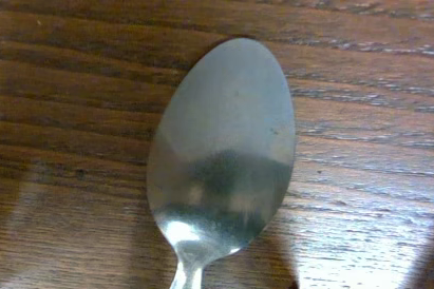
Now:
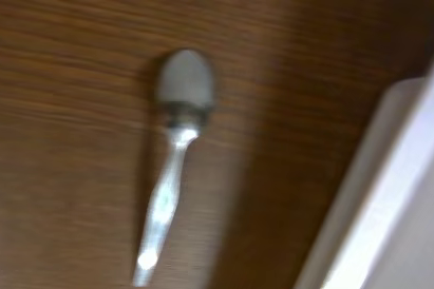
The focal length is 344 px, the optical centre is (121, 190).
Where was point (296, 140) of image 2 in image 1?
out of view
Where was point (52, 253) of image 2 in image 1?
out of view
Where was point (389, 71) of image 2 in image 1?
out of view
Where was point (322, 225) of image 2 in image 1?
out of view
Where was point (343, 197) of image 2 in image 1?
out of view
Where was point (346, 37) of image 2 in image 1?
out of view
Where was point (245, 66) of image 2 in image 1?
out of view
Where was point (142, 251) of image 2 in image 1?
out of view
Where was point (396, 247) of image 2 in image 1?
out of view
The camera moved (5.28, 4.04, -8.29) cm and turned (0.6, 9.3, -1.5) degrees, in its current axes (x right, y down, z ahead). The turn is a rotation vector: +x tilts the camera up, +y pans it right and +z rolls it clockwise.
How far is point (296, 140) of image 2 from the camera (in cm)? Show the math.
In image 1: out of view, so can't triangulate
Depth by eye: about 18.6 cm
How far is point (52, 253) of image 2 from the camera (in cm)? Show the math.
In image 1: out of view, so can't triangulate
Depth by eye: about 20.4 cm
